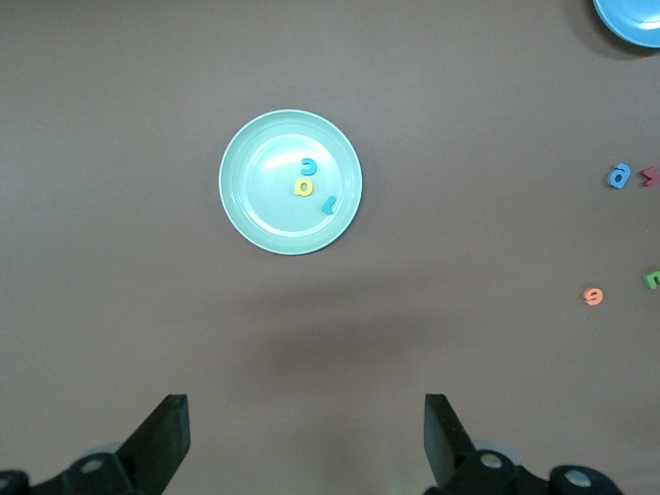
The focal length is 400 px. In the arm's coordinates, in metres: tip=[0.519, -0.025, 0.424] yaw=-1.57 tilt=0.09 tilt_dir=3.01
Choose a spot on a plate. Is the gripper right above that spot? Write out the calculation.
Plate: at (290, 177)
Where the gripper would land: (329, 244)
Gap right in the picture ≈ -0.053 m
Gap up in the picture ≈ 0.094 m
Picture right, in the arm's axes = (cos(yaw), sin(yaw)) = (cos(-1.57), sin(-1.57)) = (0.001, -1.000)
Picture up, in the arm's axes = (-sin(yaw), cos(yaw)) = (1.000, 0.001)
Move = gap right * picture right + gap up * picture up = -0.053 * (0.001, -1.000) + 0.094 * (1.000, 0.001) = (0.094, 0.053) m
New position = tip + move = (0.519, -0.025) + (0.094, 0.053) = (0.613, 0.028) m
Distance to move = sqrt(0.094^2 + 0.053^2) = 0.108 m
Lined up (within 0.02 m)? 0.108 >= 0.02, so no
